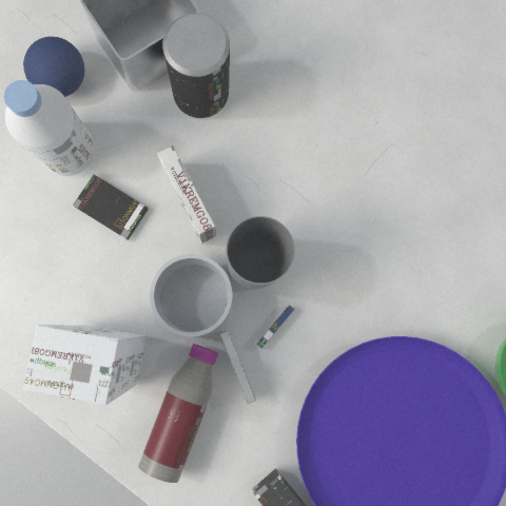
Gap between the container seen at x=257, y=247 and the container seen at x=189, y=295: 0.005 m
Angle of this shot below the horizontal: 82°
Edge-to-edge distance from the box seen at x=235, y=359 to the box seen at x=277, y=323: 0.024 m
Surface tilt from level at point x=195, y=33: 0°
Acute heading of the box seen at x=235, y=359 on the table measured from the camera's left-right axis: 68°
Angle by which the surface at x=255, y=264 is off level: 0°
